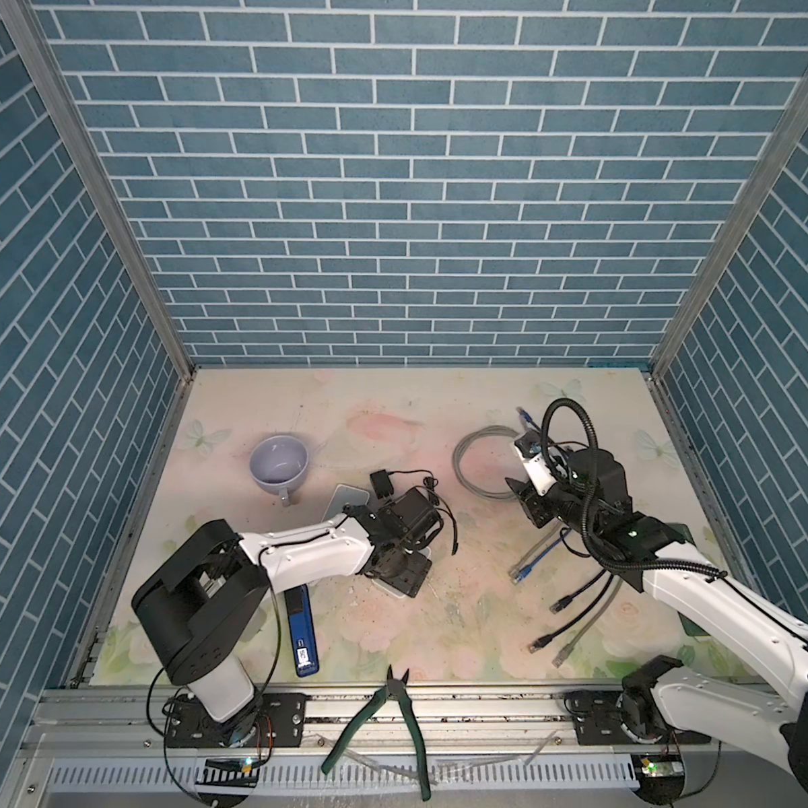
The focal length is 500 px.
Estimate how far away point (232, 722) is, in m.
0.643
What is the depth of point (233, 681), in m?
0.597
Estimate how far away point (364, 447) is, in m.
1.087
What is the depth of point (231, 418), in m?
1.136
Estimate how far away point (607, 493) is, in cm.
61.6
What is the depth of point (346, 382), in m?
1.217
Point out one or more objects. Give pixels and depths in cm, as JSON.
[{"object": "green handled pliers", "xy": [394, 686], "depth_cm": 78.0}]
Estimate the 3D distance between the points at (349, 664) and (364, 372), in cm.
67.1
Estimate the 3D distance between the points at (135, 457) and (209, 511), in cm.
22.9
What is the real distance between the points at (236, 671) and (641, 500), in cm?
81.2
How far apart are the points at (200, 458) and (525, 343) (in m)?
0.805
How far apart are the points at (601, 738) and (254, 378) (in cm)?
100.9
